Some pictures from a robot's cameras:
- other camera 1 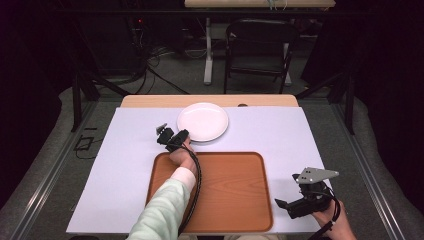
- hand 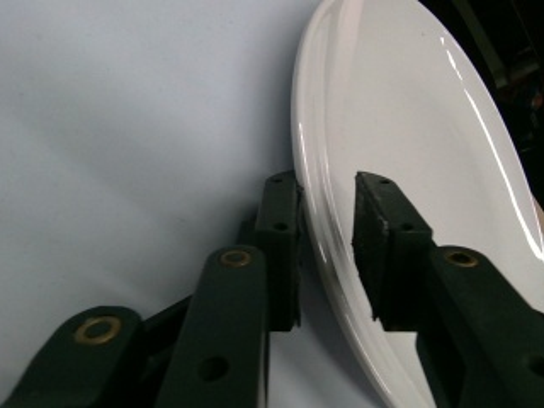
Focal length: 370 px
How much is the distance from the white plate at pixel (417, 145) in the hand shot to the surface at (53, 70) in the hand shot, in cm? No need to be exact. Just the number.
14
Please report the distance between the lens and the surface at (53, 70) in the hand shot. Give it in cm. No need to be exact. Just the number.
8
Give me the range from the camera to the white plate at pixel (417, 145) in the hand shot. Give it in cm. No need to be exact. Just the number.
16
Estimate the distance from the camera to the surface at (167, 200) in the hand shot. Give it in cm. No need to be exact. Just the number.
9
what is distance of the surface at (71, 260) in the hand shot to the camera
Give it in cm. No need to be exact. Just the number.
7
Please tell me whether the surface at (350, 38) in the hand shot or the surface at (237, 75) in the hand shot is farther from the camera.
surface at (350, 38) in the hand shot
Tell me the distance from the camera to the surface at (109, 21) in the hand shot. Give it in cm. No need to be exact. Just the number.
9
